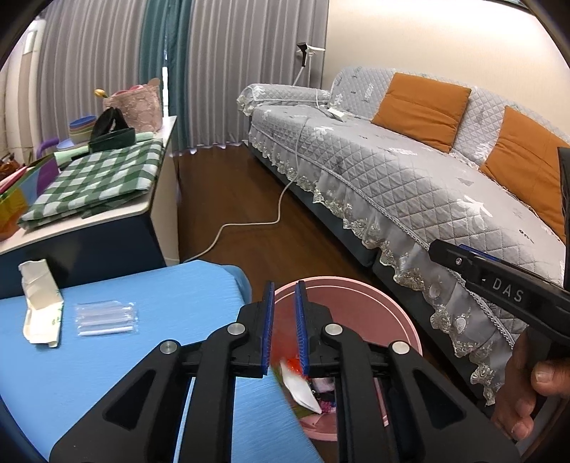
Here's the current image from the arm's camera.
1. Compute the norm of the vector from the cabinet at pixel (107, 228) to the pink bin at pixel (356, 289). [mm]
It's about 372 mm.
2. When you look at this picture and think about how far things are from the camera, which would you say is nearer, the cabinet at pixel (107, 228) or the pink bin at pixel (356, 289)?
The cabinet, by the look of it.
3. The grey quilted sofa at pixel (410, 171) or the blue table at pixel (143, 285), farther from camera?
That would be the grey quilted sofa.
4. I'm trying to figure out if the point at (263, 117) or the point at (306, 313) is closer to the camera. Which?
I'd say the point at (306, 313).
